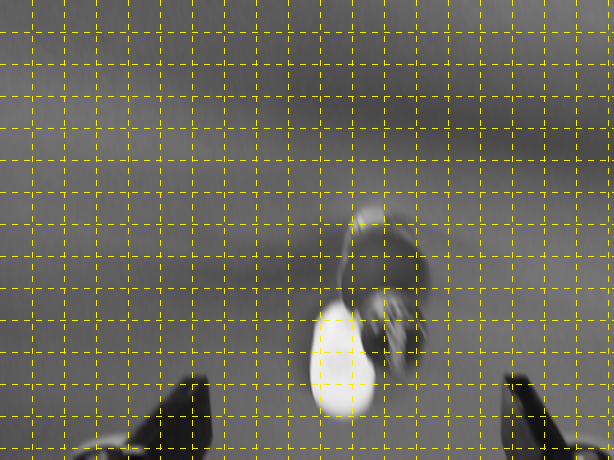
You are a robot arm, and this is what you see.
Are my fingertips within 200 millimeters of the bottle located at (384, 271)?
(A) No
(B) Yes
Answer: (B) Yes
